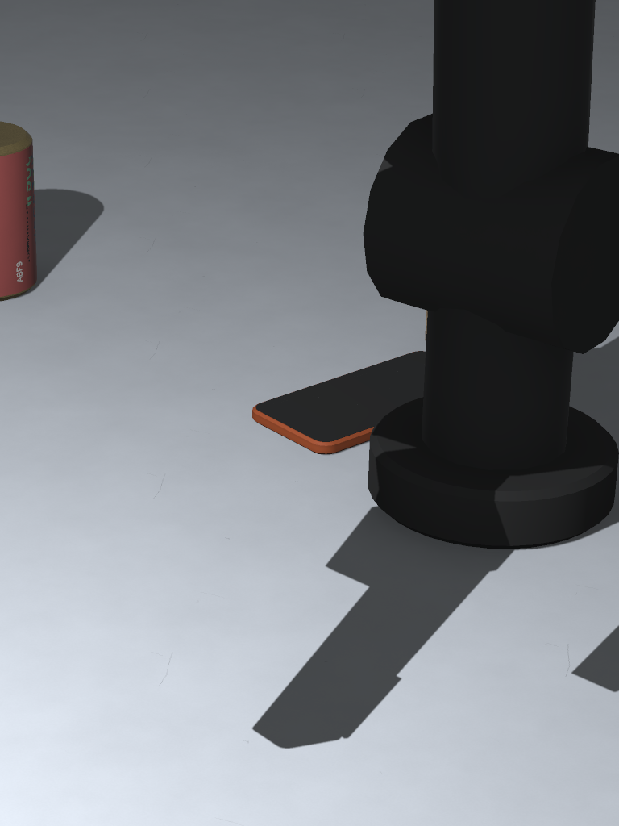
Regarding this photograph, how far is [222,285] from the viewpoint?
4.914 ft

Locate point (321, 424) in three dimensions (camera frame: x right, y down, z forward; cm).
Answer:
(0.7, 0.7, 127.2)

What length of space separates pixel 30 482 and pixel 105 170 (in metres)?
0.56

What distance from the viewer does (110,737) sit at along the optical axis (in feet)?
3.21

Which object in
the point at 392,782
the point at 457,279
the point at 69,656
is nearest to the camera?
the point at 392,782

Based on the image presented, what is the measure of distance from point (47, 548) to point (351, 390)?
10.21 inches

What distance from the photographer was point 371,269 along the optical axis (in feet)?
3.76

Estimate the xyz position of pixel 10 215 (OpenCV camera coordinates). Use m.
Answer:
(-0.203, -0.134, 1.437)

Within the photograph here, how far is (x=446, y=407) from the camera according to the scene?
1.16 metres

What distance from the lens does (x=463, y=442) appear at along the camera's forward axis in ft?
3.81

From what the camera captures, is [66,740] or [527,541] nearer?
[66,740]

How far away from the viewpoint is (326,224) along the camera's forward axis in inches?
63.74

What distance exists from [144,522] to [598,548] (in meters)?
0.25

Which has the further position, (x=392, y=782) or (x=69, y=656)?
(x=69, y=656)

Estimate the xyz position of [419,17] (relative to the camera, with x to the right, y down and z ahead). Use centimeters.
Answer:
(11.4, -41.1, 220.3)

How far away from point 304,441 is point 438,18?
0.948 ft

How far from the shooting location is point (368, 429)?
1.27 metres

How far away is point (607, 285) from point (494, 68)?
0.14 meters

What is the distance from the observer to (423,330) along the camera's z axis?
143.2 centimetres

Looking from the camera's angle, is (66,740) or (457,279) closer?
(66,740)

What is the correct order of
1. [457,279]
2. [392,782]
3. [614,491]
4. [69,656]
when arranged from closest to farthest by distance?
[392,782] < [69,656] < [457,279] < [614,491]

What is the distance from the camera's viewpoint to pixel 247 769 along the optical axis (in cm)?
95.7

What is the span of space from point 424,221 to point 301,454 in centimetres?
19.8
